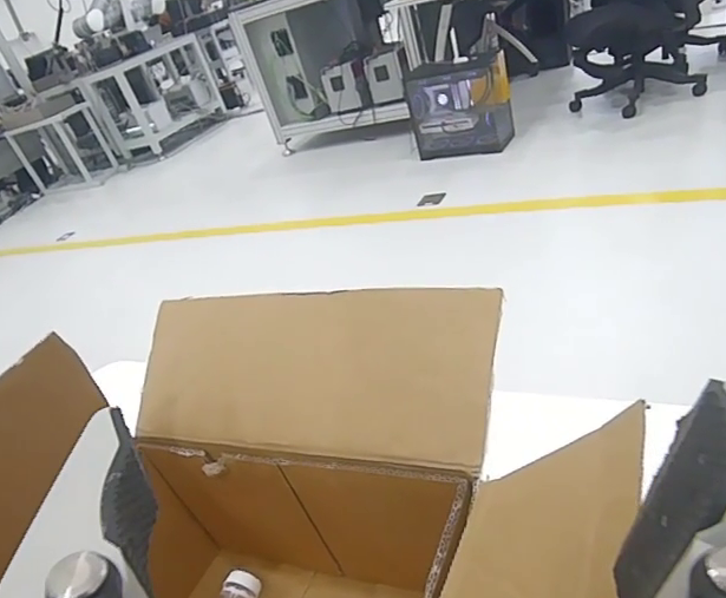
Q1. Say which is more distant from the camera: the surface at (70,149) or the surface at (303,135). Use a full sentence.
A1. Of the surface at (70,149) and the surface at (303,135), the one sitting further away is the surface at (70,149).

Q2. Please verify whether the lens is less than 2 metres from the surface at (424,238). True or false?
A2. false

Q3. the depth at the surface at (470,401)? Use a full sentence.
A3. The photo places the surface at (470,401) at a depth of 0.34 metres.

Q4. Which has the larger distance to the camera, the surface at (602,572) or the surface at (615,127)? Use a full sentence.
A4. Of the surface at (602,572) and the surface at (615,127), the one sitting further away is the surface at (615,127).

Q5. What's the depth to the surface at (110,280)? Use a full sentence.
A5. The z-distance from the camera to the surface at (110,280) is 3.09 metres.

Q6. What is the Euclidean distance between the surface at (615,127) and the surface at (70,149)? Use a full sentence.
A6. The vector from the surface at (615,127) to the surface at (70,149) has a length of 4.16 metres.

